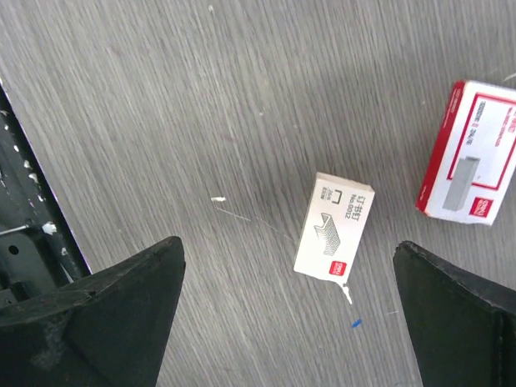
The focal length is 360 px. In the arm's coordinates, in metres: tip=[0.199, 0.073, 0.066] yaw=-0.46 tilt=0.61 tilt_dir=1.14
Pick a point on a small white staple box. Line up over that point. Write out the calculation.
Small white staple box: at (492, 112)
Going straight down, the gripper lands at: (291, 208)
Gap right in the picture ≈ 0.095 m
Gap up in the picture ≈ 0.055 m
Picture right, in the arm's axes = (cos(yaw), sin(yaw)) = (cos(-0.46), sin(-0.46)) = (0.896, -0.444)
Picture up, in the arm's axes = (-sin(yaw), cos(yaw)) = (0.444, 0.896)
Move = gap right * picture right + gap up * picture up = 0.095 * (0.896, -0.444) + 0.055 * (0.444, 0.896) = (0.110, 0.007) m
Target = tip + move = (0.199, 0.073) + (0.110, 0.007) = (0.309, 0.080) m
Length of the move = sqrt(0.110^2 + 0.007^2) = 0.110 m
Already lined up (within 0.02 m)? 0.110 >= 0.02, so no
